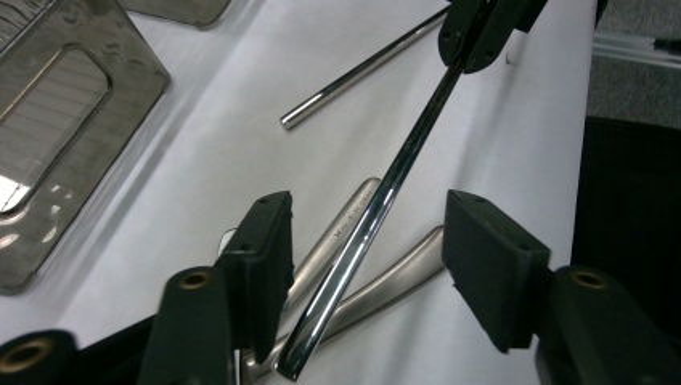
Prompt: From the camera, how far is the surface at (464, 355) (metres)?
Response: Looks like 0.15 m.

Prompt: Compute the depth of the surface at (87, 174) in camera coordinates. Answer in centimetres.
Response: About 19 cm from the camera.

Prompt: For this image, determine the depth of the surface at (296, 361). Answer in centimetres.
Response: Close to 7 cm.

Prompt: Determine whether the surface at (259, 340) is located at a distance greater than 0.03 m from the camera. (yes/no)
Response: yes

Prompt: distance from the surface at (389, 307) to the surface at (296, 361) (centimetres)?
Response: ~9 cm

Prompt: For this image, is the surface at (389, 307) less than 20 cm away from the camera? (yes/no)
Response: yes

